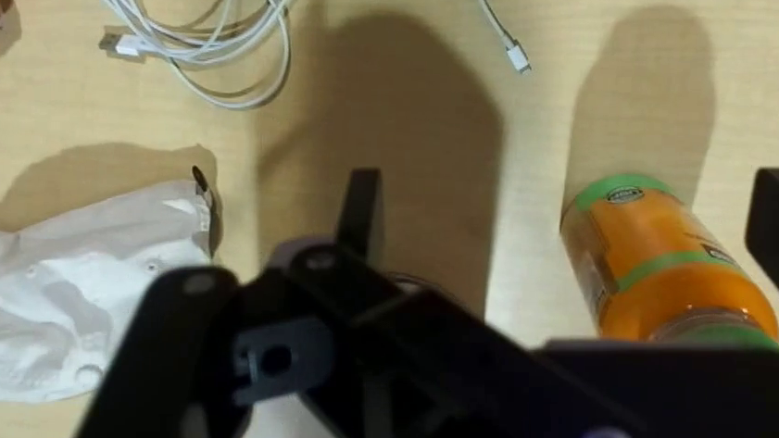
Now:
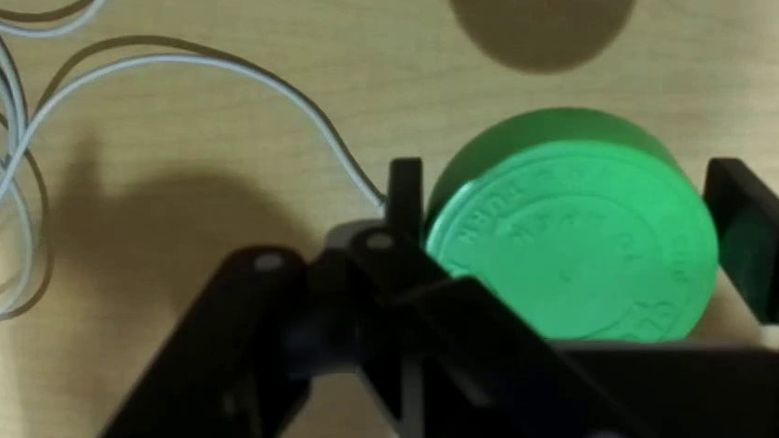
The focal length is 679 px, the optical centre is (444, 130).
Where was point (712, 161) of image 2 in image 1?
moved
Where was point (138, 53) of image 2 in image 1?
out of view
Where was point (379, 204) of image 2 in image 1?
[503, 35]
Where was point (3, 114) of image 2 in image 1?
out of view
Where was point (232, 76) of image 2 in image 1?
out of view
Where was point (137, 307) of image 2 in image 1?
[341, 102]
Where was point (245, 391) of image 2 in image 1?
on the gripper
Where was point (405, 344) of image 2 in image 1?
on the gripper
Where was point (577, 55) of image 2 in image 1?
out of view
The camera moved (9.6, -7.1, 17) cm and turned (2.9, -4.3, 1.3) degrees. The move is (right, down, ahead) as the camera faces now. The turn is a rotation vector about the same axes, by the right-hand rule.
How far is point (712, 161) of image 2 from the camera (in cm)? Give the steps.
Same point in image 1: it moved, so can't triangulate
Estimated depth ≈ 16.1 cm
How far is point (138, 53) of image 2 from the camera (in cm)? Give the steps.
Same point in image 1: out of view, so can't triangulate
Estimated depth ≈ 26.5 cm
